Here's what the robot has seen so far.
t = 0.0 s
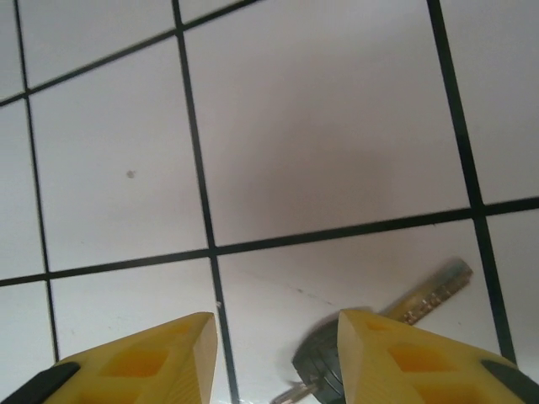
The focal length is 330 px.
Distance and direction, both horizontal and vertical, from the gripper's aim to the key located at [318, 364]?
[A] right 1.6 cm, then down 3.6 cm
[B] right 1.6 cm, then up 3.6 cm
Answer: [A] right 1.6 cm, then down 3.6 cm
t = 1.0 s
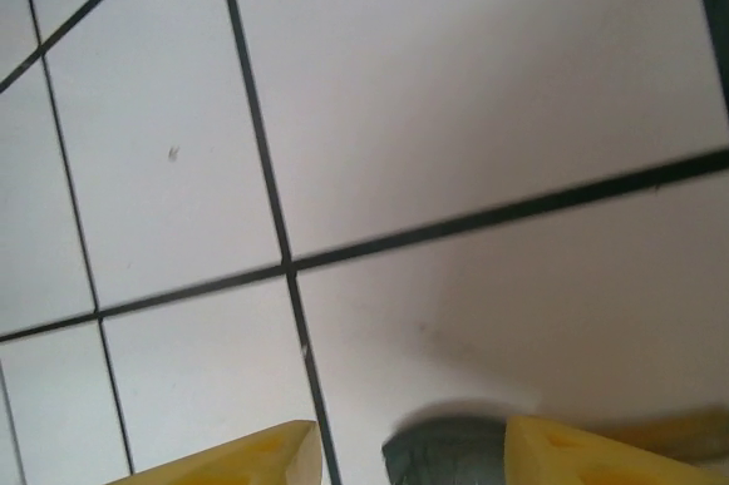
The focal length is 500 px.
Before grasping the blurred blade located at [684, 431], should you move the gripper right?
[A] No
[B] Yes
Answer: [B] Yes
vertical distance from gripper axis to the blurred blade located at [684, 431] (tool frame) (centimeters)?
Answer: up 0.9 cm
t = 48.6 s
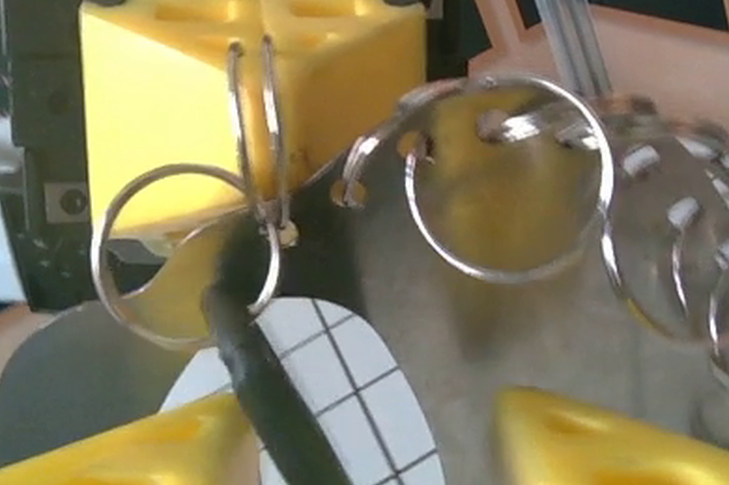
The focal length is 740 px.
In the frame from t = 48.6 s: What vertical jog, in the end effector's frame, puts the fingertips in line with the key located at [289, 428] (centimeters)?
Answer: up 0.7 cm
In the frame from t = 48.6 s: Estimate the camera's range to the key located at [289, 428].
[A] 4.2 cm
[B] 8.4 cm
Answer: [B] 8.4 cm
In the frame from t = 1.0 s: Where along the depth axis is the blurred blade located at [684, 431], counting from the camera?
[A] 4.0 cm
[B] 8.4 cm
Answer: [B] 8.4 cm
